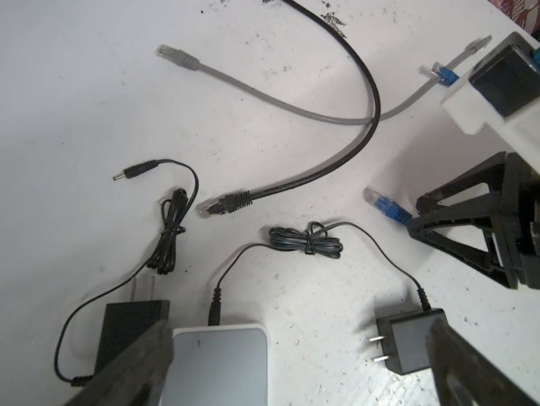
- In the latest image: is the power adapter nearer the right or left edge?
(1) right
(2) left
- 1
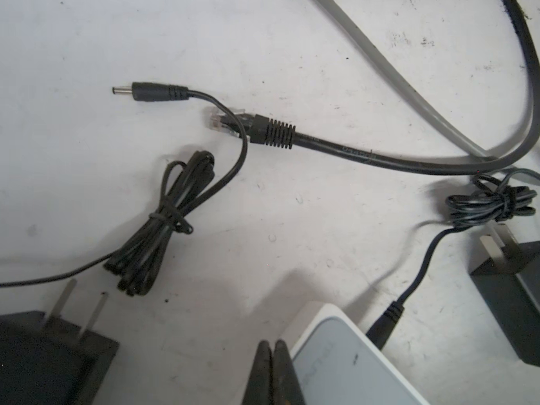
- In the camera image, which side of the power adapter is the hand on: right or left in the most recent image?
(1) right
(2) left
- 1
